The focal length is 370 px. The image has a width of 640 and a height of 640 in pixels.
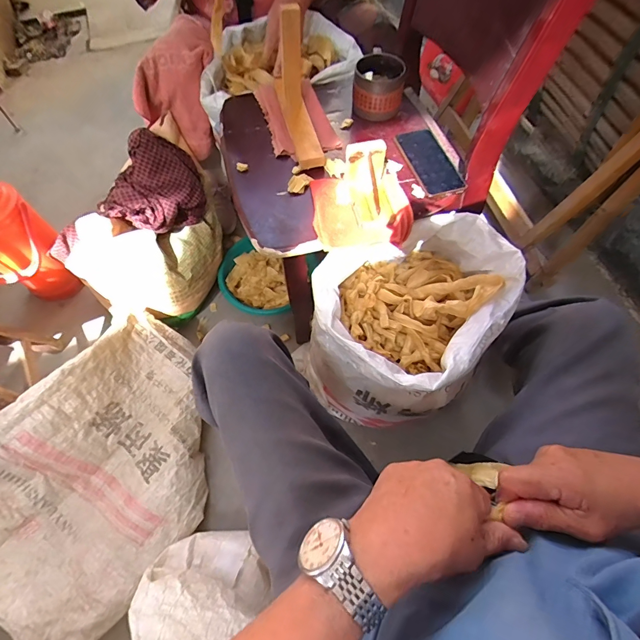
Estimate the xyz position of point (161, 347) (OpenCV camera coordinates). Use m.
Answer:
(-0.372, 0.065, 0.871)

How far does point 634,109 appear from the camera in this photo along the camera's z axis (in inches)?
32.14

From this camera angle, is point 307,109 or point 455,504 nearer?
point 455,504

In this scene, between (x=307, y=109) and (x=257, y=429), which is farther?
(x=307, y=109)

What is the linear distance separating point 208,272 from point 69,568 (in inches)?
26.46

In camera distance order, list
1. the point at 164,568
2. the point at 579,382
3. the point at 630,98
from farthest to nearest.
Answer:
the point at 630,98, the point at 164,568, the point at 579,382

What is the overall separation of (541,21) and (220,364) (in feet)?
1.91

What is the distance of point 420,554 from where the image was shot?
240mm

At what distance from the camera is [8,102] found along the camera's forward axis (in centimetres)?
141.3

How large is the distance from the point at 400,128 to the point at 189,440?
2.549ft

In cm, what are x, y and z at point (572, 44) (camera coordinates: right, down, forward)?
(49.7, -54.2, 73.2)

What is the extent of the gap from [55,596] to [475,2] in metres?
1.19

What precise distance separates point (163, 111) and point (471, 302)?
816 millimetres

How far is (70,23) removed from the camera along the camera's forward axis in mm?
1832

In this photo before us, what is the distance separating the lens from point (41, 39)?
1783 mm

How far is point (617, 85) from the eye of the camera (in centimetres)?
74.2

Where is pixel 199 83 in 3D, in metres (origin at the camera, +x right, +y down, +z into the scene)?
(-0.270, -0.527, 0.830)

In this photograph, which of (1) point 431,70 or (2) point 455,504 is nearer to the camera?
(2) point 455,504

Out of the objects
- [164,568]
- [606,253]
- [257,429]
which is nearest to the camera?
[257,429]

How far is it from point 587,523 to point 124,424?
84.0 centimetres

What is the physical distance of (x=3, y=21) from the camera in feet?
5.99

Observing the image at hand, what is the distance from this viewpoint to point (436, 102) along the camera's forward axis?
4.151ft

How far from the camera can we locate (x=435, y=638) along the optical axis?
24.4 centimetres
